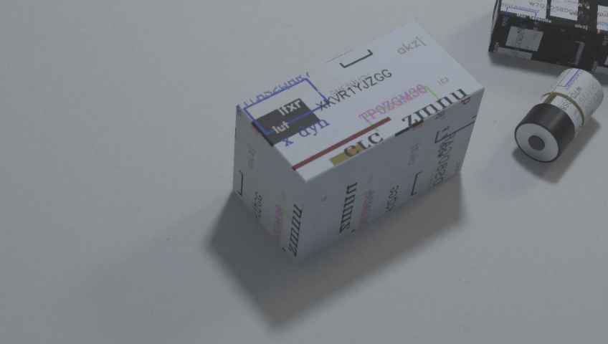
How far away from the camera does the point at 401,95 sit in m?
0.664

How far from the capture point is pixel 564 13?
2.563 ft

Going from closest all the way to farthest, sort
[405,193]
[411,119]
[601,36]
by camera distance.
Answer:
[411,119] → [405,193] → [601,36]

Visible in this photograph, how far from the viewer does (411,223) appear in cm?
70.6

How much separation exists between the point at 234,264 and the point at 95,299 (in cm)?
8.3

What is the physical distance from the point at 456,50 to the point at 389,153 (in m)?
0.174

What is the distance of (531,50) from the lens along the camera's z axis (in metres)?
0.796

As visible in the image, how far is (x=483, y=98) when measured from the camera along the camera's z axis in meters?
0.777

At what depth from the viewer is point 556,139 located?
72.2cm

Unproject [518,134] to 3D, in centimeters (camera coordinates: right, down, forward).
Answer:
(13.8, -2.4, 74.0)

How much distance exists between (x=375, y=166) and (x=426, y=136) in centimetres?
3.8

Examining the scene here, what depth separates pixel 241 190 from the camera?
2.294 feet

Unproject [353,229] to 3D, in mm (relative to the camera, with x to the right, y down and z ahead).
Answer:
(30, 35, 697)

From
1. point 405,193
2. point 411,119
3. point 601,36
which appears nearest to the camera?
point 411,119

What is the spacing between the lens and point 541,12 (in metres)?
0.780

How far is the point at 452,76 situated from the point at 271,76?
5.77 inches

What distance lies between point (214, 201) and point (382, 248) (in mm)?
107

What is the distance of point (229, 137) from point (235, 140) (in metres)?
0.065

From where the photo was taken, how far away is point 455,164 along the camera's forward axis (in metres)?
0.723

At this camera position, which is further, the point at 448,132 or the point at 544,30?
the point at 544,30

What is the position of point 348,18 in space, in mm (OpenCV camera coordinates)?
(32, -108, 815)
